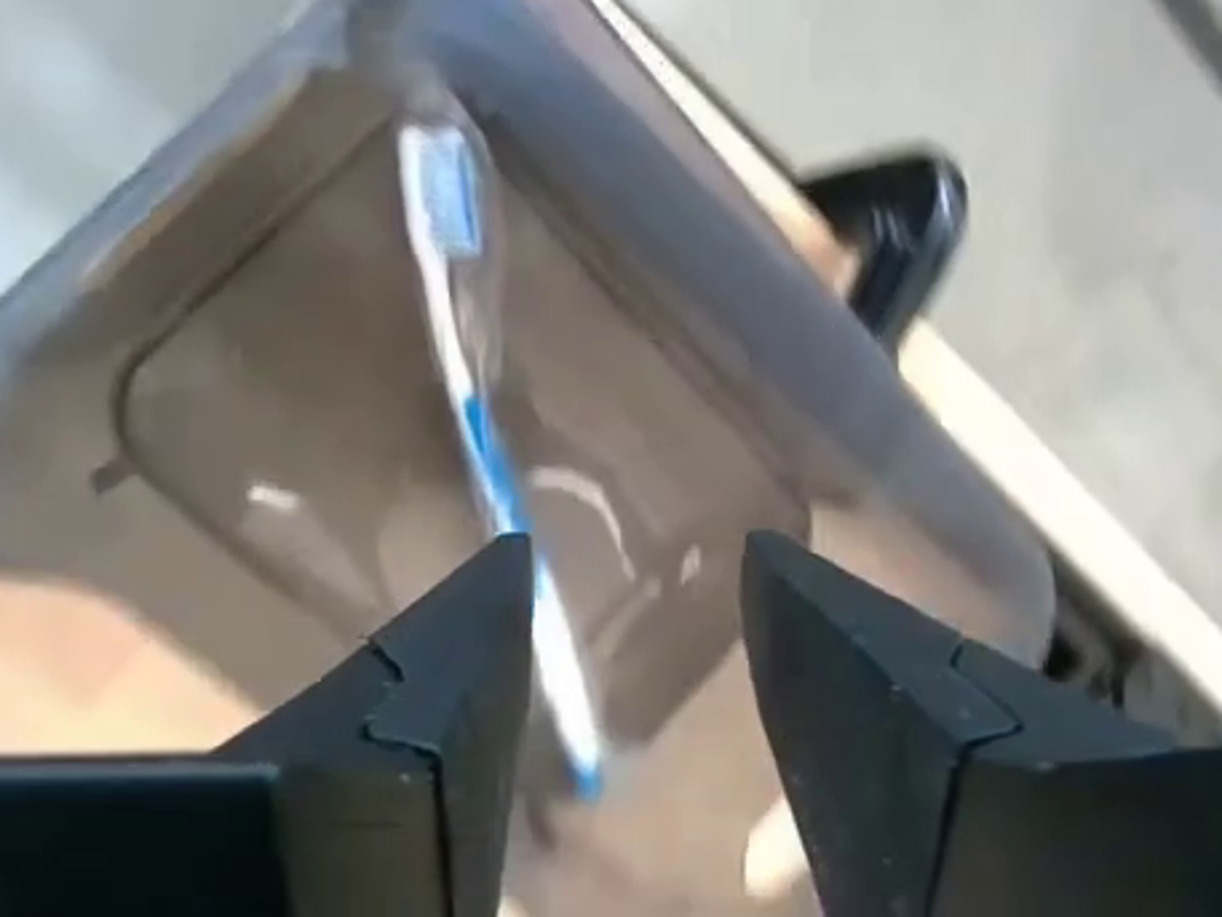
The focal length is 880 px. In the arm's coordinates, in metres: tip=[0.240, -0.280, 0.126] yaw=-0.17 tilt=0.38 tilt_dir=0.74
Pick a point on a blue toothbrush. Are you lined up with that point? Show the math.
Blue toothbrush: pixel (485, 437)
Going straight down, the gripper lands at: (505, 473)
Gap right in the picture ≈ -0.006 m
Gap up in the picture ≈ 0.010 m
Picture right, in the arm's axes = (cos(yaw), sin(yaw)) = (cos(-0.17), sin(-0.17)) = (0.986, -0.169)
Picture up, in the arm's axes = (-sin(yaw), cos(yaw)) = (0.169, 0.986)
Move = gap right · picture right + gap up · picture up = -0.006 · (0.986, -0.169) + 0.010 · (0.169, 0.986) = (-0.004, 0.011) m
Goal = tip + move = (0.240, -0.280) + (-0.004, 0.011) = (0.236, -0.269) m
Length of the move = √((-0.004)² + 0.011²) = 0.012 m
Lined up (within 0.02 m)? 0.012 < 0.02, so yes
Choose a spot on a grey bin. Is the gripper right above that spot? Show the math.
Grey bin: pixel (204, 463)
Going straight down, the gripper lands at: (505, 473)
Gap right in the picture ≈ -0.075 m
Gap up in the picture ≈ 0.003 m
Picture right, in the arm's axes = (cos(yaw), sin(yaw)) = (cos(-0.17), sin(-0.17)) = (0.986, -0.169)
Picture up, in the arm's axes = (-sin(yaw), cos(yaw)) = (0.169, 0.986)
Move = gap right · picture right + gap up · picture up = -0.075 · (0.986, -0.169) + 0.003 · (0.169, 0.986) = (-0.073, 0.016) m
Goal = tip + move = (0.240, -0.280) + (-0.073, 0.016) = (0.167, -0.264) m
Length of the move = √((-0.073)² + 0.016²) = 0.075 m
Lined up (within 0.02 m)? 0.075 ≥ 0.02, so no
